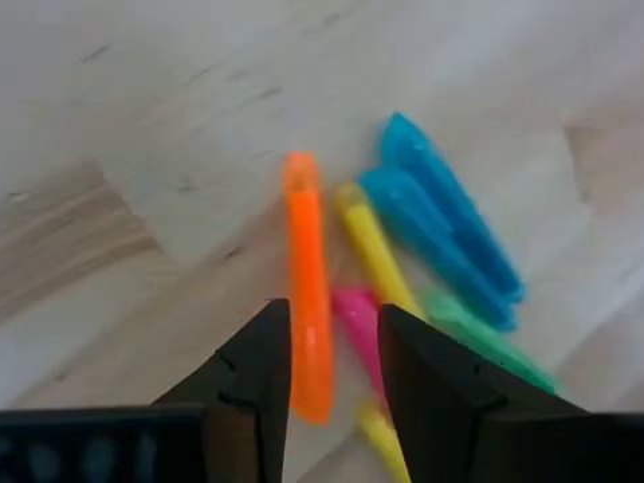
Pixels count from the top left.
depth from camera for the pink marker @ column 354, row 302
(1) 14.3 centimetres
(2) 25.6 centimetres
(1)

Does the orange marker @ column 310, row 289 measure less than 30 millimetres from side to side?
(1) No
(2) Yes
(2)

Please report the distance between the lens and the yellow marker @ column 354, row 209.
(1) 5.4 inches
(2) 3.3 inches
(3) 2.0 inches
(1)

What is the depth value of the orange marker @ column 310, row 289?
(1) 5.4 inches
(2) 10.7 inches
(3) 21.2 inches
(1)

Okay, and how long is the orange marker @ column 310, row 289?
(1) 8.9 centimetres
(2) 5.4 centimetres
(1)

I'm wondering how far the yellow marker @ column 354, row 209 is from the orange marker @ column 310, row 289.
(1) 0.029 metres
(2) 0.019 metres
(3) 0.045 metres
(1)

